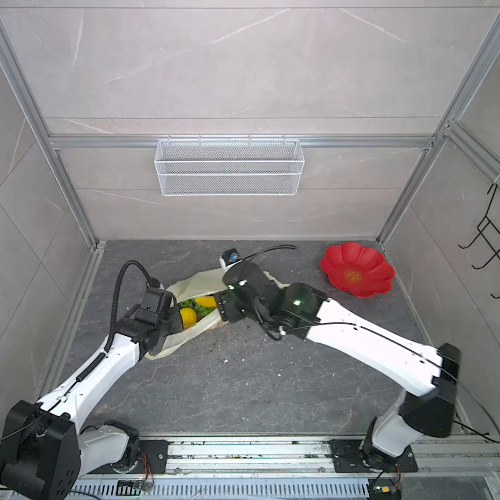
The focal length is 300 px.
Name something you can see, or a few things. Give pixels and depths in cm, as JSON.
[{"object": "red flower-shaped plate", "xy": [354, 267], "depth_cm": 114.5}, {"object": "aluminium frame rail", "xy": [11, 63], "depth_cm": 76.6}, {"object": "white wire mesh basket", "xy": [180, 172], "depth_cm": 95.5}]
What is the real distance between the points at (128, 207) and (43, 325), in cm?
49.7
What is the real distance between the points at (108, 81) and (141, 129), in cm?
14.7
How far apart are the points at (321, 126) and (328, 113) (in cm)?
4.1
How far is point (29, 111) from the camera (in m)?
0.847
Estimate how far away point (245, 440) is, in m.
0.783
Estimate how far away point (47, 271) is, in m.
0.968
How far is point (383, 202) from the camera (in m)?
1.140
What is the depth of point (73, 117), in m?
0.898
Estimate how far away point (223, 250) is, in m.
1.203
